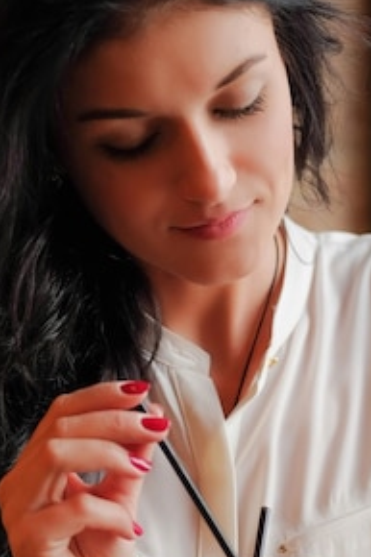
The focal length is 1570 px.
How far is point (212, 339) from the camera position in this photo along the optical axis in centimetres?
173

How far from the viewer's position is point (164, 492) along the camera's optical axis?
5.30 feet

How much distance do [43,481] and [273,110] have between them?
1.59 feet

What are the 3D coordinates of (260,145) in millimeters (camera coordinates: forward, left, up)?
(1483, -71, 127)

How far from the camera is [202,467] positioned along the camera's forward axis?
1.62 m

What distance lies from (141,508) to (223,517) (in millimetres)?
86

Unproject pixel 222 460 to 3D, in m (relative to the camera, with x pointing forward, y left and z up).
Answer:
(1.62, -0.04, -0.19)

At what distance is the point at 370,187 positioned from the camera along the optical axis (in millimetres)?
5032

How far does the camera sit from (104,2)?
145cm

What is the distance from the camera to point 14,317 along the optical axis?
160 centimetres

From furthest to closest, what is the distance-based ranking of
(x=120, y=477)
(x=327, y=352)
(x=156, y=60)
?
(x=327, y=352) → (x=156, y=60) → (x=120, y=477)

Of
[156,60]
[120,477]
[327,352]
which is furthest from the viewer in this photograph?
[327,352]

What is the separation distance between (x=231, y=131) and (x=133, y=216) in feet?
0.43

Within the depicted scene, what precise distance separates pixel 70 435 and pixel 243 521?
1.62 feet

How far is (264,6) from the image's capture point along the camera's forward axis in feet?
5.12

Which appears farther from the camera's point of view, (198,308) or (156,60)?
(198,308)

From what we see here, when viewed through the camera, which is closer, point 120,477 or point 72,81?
point 120,477

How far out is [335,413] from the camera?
65.8 inches

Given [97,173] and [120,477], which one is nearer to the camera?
[120,477]

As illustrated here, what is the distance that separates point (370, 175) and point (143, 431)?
3923mm

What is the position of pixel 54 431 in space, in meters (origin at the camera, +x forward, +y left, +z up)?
(1.17, 0.10, -0.11)

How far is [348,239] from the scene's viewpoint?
1.82m

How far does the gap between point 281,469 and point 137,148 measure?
0.38 meters
